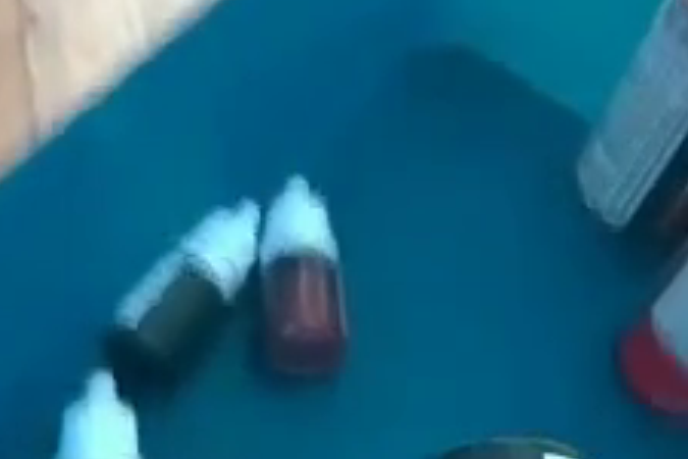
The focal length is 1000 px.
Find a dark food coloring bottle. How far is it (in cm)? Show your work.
Location: (301, 279)
Edge pixels: (260, 279), (340, 275)
Size in pixels = √((340 − 260)² + (279 − 275)²) = 80 px
Real size ≈ 1.8 cm
Distance from the camera = focal length × real size ÷ size in pixels = 1000 × 1.8 ÷ 80 = 22.5 cm
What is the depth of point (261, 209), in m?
0.247
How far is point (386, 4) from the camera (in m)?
0.258
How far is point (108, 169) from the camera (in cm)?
18.1
